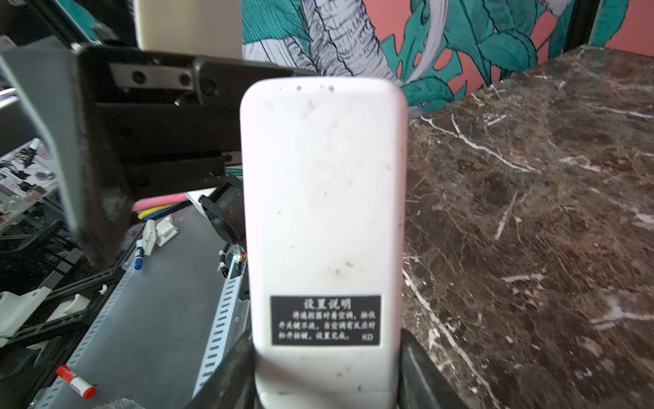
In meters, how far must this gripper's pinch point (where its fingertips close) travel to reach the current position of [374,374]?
0.024

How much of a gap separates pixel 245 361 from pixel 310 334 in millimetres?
22

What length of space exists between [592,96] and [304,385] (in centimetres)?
61.2

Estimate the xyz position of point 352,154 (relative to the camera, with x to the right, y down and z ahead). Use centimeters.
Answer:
(0.8, -1.6, 6.9)

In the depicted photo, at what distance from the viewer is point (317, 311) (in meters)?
0.076

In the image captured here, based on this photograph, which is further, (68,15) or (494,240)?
(68,15)

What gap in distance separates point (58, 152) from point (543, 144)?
20.97 inches

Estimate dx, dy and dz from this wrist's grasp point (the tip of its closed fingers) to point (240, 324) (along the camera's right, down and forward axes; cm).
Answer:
(-13.3, 11.7, 27.2)

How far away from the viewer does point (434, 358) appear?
9.65 inches

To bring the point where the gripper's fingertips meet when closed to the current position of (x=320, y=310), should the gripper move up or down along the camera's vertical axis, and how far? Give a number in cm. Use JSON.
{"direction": "up", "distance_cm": 2.0}

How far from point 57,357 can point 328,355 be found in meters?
0.770

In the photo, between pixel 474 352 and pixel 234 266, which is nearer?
pixel 474 352

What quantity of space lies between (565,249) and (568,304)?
0.213 feet

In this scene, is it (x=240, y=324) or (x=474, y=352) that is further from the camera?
(x=240, y=324)

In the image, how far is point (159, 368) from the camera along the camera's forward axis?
1.221 feet

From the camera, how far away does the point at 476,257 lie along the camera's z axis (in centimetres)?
29.6

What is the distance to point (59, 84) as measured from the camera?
7.9 centimetres

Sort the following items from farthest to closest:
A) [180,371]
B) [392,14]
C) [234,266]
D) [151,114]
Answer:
[392,14] → [234,266] → [180,371] → [151,114]

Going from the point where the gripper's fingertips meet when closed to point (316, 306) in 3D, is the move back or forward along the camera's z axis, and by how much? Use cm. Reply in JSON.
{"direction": "back", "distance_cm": 1.9}

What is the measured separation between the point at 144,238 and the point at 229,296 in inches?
16.85

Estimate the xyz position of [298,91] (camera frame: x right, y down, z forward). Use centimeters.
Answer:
(-0.8, -3.3, 6.7)

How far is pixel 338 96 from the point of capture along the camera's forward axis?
0.067 metres

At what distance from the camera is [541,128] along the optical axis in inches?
15.39

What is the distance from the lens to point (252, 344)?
80 millimetres

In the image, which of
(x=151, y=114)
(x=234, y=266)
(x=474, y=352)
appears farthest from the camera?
(x=234, y=266)

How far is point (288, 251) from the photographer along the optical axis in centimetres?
7.3

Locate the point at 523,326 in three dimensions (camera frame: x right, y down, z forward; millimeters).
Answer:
(204, 109, 233)
